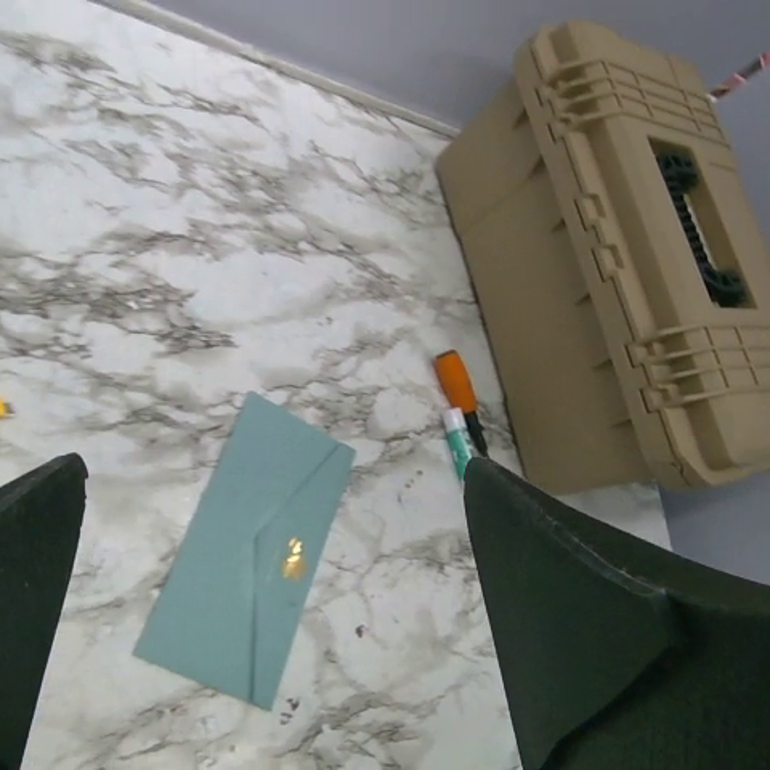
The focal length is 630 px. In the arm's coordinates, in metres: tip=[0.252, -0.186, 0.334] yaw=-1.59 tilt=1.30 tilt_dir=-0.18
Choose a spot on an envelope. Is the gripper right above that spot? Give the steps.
Envelope: pixel (222, 626)
Spot straight below the gripper: (53, 582)
Error right in the image ≈ 0.121 m
Error up in the image ≈ -0.026 m
Image right, in the arm's axes = (cos(yaw), sin(yaw)) = (cos(-1.59), sin(-1.59)) = (-0.019, -1.000)
Image up, in the arm's axes = (-sin(yaw), cos(yaw)) = (1.000, -0.019)
Move = error right × image right + error up × image up = 0.121 × (-0.019, -1.000) + (-0.026) × (1.000, -0.019) = (-0.028, -0.121) m
Target = tip + move = (0.252, -0.186) + (-0.028, -0.121) = (0.224, -0.307) m
Length of the move = √((-0.028)² + (-0.121)²) = 0.124 m
Lined up (within 0.02 m)? 0.124 ≥ 0.02, so no
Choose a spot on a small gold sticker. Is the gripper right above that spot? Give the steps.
Small gold sticker: pixel (292, 570)
Spot straight below the gripper: (53, 582)
Error right in the image ≈ 0.178 m
Error up in the image ≈ 0.017 m
Image right, in the arm's axes = (cos(yaw), sin(yaw)) = (cos(-1.59), sin(-1.59)) = (-0.019, -1.000)
Image up, in the arm's axes = (-sin(yaw), cos(yaw)) = (1.000, -0.019)
Move = error right × image right + error up × image up = 0.178 × (-0.019, -1.000) + 0.017 × (1.000, -0.019) = (0.014, -0.178) m
Target = tip + move = (0.252, -0.186) + (0.014, -0.178) = (0.266, -0.364) m
Length of the move = √(0.014² + (-0.178)²) = 0.179 m
Lined up (within 0.02 m)? 0.179 ≥ 0.02, so no
